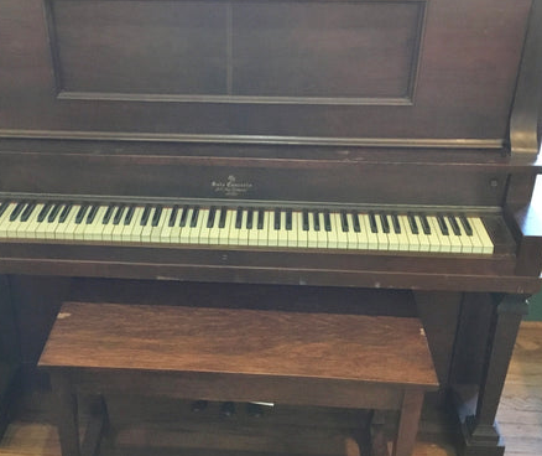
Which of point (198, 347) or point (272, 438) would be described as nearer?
point (198, 347)

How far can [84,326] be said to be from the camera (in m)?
1.59

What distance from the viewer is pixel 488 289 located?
164 centimetres

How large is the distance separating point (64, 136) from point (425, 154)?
2.83 ft

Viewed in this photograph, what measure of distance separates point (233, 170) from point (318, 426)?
870 mm

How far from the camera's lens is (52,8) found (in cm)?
160

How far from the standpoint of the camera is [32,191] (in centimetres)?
173

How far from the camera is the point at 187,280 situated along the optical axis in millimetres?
1711

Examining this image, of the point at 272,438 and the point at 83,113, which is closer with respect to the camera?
the point at 83,113

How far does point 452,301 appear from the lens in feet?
6.41

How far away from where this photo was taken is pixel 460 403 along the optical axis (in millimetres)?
2052

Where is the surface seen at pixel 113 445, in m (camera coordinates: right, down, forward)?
(-0.45, 0.62, 2.01)

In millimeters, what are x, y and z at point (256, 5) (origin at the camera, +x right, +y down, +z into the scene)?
(-32, -496, 1583)

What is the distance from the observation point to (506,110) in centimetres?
167

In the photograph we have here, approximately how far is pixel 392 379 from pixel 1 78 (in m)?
1.13

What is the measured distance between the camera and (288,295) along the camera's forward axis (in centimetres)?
173

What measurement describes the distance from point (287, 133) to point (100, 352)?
0.67m

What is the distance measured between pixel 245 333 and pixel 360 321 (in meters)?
0.27

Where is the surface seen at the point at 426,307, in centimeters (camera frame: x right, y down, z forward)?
(43, 22, 196)

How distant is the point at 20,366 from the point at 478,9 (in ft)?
5.28
